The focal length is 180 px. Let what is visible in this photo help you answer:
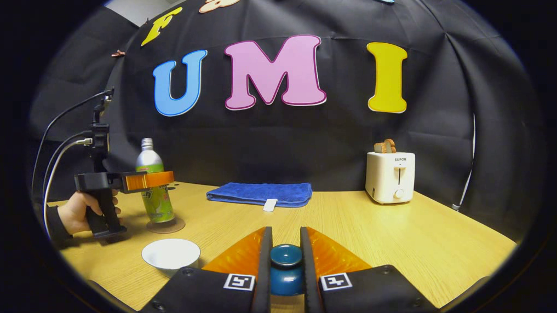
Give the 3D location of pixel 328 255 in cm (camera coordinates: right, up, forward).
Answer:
(3.1, -7.2, 9.2)

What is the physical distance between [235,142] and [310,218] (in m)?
0.469

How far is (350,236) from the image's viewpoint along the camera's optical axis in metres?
0.297

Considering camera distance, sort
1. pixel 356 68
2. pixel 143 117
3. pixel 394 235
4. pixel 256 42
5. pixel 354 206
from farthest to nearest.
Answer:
pixel 143 117 > pixel 256 42 > pixel 356 68 > pixel 354 206 > pixel 394 235

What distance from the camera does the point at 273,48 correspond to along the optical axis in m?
0.574

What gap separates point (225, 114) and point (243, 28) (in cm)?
47.3

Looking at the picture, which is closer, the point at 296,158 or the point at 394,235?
the point at 394,235

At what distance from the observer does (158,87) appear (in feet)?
2.406

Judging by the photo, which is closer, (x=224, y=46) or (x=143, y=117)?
(x=224, y=46)

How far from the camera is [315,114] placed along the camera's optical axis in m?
0.614

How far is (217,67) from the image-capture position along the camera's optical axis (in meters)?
0.651

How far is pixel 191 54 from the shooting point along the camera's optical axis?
2.151 feet

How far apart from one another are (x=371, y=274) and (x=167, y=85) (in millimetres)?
1035

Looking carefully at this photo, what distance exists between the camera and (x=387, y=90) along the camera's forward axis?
0.508 meters

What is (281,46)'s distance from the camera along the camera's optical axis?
0.564 m

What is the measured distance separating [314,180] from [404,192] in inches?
14.25

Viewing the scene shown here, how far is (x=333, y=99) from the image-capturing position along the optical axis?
579mm

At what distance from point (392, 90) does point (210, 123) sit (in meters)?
0.761

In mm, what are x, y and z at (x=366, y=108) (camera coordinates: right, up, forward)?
(318, 199, 556)

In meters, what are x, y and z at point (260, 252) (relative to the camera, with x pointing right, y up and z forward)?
(-0.013, -0.072, 0.100)

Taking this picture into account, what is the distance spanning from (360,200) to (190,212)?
1.788 ft

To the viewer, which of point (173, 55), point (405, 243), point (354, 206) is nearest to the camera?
point (405, 243)

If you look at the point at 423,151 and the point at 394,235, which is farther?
the point at 423,151
